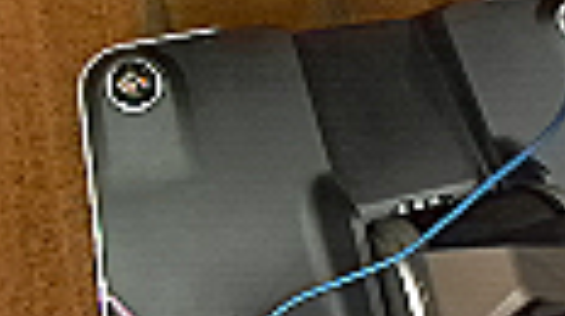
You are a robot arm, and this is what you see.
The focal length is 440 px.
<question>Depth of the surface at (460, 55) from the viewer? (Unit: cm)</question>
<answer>51.3 cm</answer>
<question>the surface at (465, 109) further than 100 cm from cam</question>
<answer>No</answer>
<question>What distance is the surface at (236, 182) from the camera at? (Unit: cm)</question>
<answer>43.5 cm</answer>
